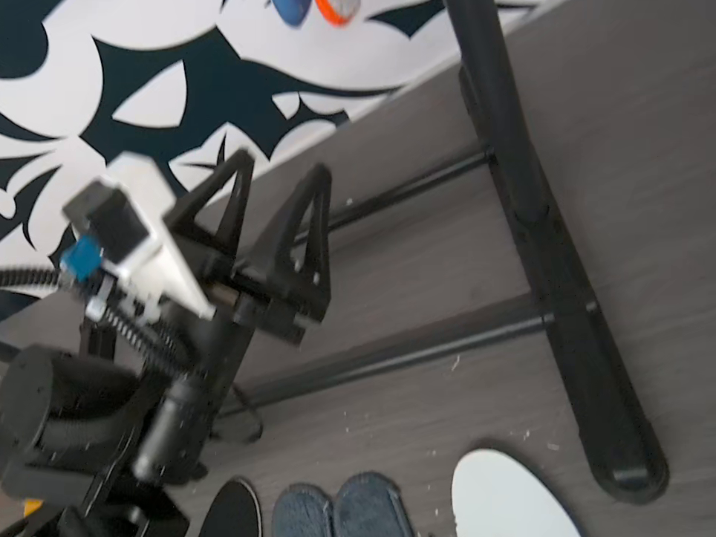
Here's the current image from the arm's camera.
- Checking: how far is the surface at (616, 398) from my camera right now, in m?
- 0.350 m
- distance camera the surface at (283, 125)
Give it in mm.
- 634 mm
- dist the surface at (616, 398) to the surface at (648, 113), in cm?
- 23.3 cm
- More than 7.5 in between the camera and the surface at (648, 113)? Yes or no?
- Yes
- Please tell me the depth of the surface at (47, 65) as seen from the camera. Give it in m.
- 0.500 m
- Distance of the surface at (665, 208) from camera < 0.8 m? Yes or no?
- Yes
